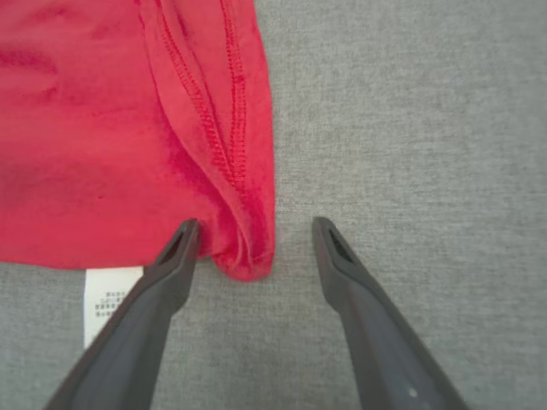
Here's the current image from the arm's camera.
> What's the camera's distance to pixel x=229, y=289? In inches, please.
4.1 in
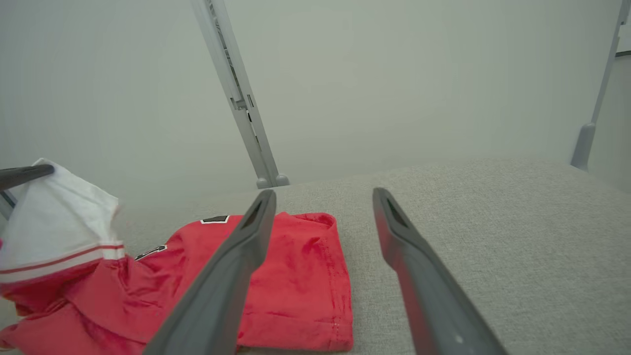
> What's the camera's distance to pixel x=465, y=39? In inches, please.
23.3 in
